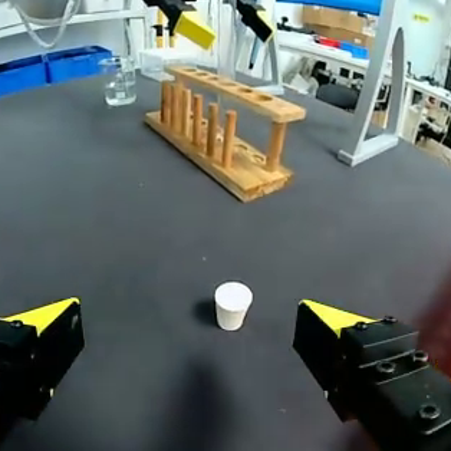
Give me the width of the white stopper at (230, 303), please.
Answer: 2.0 cm
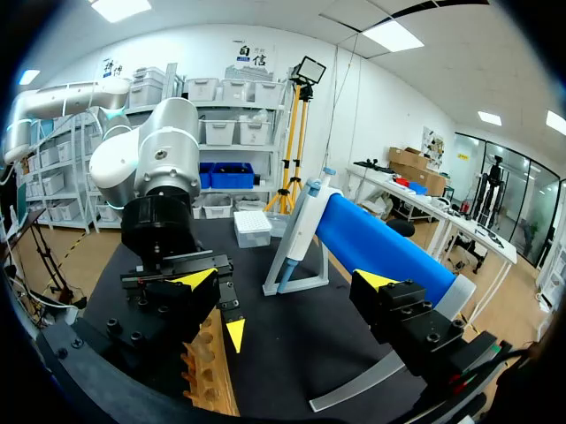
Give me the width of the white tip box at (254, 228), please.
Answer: 11.2 cm
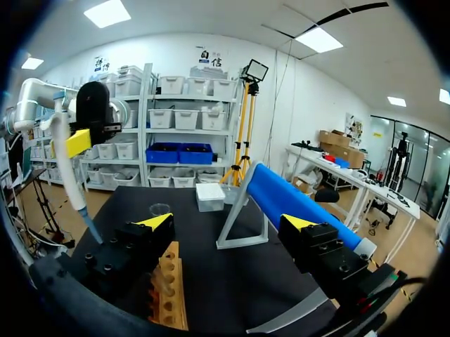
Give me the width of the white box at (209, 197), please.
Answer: 11.3 cm
